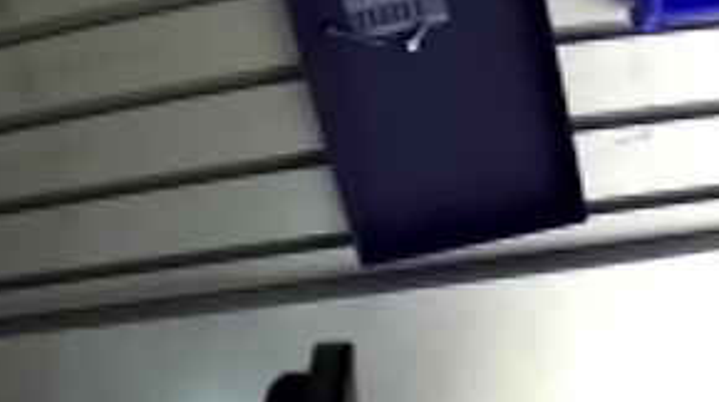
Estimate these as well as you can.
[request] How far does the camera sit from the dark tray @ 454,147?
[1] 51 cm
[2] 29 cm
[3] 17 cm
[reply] [1]
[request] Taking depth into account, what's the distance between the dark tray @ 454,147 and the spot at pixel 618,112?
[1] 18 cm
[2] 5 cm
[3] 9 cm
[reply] [3]
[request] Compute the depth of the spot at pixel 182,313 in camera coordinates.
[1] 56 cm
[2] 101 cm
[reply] [1]
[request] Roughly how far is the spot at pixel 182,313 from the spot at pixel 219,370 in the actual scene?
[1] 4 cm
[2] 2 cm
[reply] [1]
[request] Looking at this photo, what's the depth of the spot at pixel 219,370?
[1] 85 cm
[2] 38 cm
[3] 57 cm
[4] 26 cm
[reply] [3]
